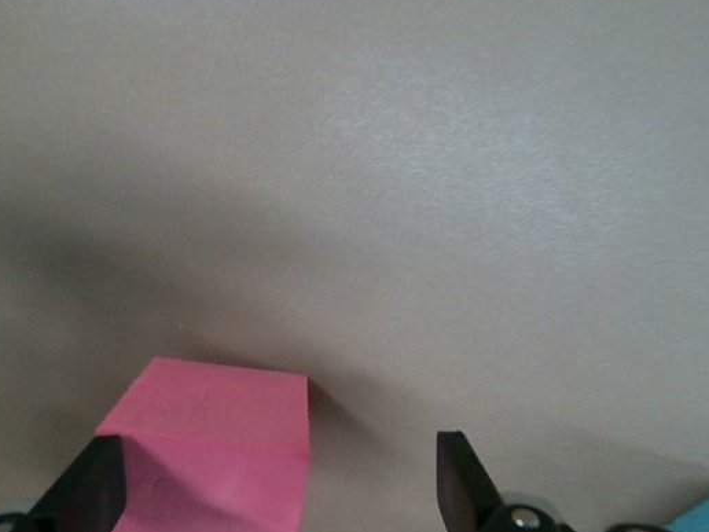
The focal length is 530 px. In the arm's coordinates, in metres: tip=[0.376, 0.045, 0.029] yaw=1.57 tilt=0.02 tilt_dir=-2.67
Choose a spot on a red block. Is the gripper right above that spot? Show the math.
Red block: at (210, 479)
Going straight down, the gripper lands at: (281, 440)
Error right in the picture ≈ -0.018 m
Error up in the picture ≈ -0.001 m
Picture right, in the arm's axes = (cos(yaw), sin(yaw)) = (cos(1.57), sin(1.57)) = (0.001, 1.000)
Picture up, in the arm's axes = (-sin(yaw), cos(yaw)) = (-1.000, 0.001)
Move = error right * picture right + error up * picture up = -0.018 * (0.001, 1.000) + (-0.001) * (-1.000, 0.001) = (0.001, -0.018) m
New position = tip + move = (0.376, 0.045) + (0.001, -0.018) = (0.377, 0.027) m
Length of the move = sqrt(0.001^2 + (-0.018)^2) = 0.018 m
Lined up (within 0.02 m)? 0.018 < 0.02, so yes
